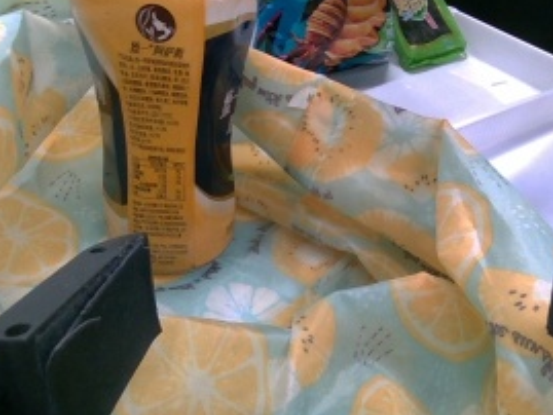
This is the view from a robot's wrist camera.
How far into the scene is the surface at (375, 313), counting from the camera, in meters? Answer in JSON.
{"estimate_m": 0.167}

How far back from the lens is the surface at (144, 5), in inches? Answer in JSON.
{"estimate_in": 5.3}

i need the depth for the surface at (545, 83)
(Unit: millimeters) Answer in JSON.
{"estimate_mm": 437}

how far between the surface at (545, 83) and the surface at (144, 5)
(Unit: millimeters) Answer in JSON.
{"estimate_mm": 440}

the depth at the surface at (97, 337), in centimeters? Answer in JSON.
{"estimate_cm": 7.6}

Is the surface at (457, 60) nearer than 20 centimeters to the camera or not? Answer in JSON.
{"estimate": false}

